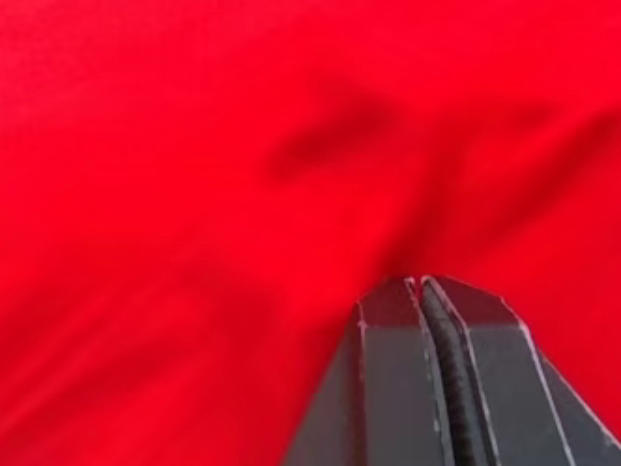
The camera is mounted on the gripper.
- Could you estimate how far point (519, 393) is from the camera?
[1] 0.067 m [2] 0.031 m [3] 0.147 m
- [1]
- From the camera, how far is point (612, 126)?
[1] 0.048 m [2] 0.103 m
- [2]
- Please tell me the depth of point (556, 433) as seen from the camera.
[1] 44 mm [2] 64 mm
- [2]
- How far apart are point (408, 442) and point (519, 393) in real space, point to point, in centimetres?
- 1.2 cm
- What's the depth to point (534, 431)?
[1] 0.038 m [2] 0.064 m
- [2]
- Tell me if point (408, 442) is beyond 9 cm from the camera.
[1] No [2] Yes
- [1]
